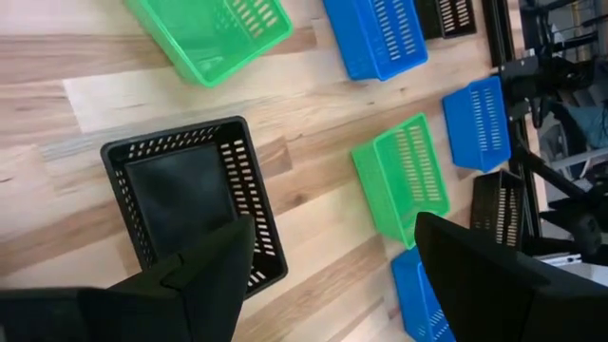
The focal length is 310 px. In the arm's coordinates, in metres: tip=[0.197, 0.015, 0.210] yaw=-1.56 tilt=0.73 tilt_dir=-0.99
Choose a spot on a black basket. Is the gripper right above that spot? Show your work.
Black basket: pixel (184, 174)
Spot straight below the gripper: (176, 198)
Gap right in the picture ≈ 0.008 m
Gap up in the picture ≈ 0.023 m
Picture right, in the arm's axes = (cos(yaw), sin(yaw)) = (cos(-1.56), sin(-1.56)) = (0.011, -1.000)
Picture up, in the arm's axes = (-sin(yaw), cos(yaw)) = (1.000, 0.011)
Move = gap right · picture right + gap up · picture up = 0.008 · (0.011, -1.000) + 0.023 · (1.000, 0.011) = (0.023, -0.008) m
New position = tip + move = (0.197, 0.015) + (0.023, -0.008) = (0.220, 0.007) m
Distance to move = √(0.023² + (-0.008)²) = 0.024 m
Lined up (within 0.02 m)? 0.024 ≥ 0.02, so no
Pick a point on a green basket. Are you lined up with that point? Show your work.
Green basket: pixel (395, 160)
Spot straight below the gripper: (176, 198)
Gap right in the picture ≈ 0.318 m
Gap up in the picture ≈ 0.048 m
Picture right, in the arm's axes = (cos(yaw), sin(yaw)) = (cos(-1.56), sin(-1.56)) = (0.011, -1.000)
Picture up, in the arm's axes = (-sin(yaw), cos(yaw)) = (1.000, 0.011)
Move = gap right · picture right + gap up · picture up = 0.318 · (0.011, -1.000) + 0.048 · (1.000, 0.011) = (0.051, -0.317) m
New position = tip + move = (0.197, 0.015) + (0.051, -0.317) = (0.248, -0.302) m
Distance to move = √(0.051² + (-0.317)²) = 0.321 m
Lined up (within 0.02 m)? 0.321 ≥ 0.02, so no
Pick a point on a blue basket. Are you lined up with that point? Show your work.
Blue basket: pixel (374, 24)
Spot straight below the gripper: (176, 198)
Gap right in the picture ≈ 0.270 m
Gap up in the picture ≈ 0.244 m
Picture right, in the arm's axes = (cos(yaw), sin(yaw)) = (cos(-1.56), sin(-1.56)) = (0.011, -1.000)
Picture up, in the arm's axes = (-sin(yaw), cos(yaw)) = (1.000, 0.011)
Move = gap right · picture right + gap up · picture up = 0.270 · (0.011, -1.000) + 0.244 · (1.000, 0.011) = (0.247, -0.267) m
New position = tip + move = (0.197, 0.015) + (0.247, -0.267) = (0.444, -0.252) m
Distance to move = √(0.247² + (-0.267)²) = 0.364 m
Lined up (within 0.02 m)? 0.364 ≥ 0.02, so no
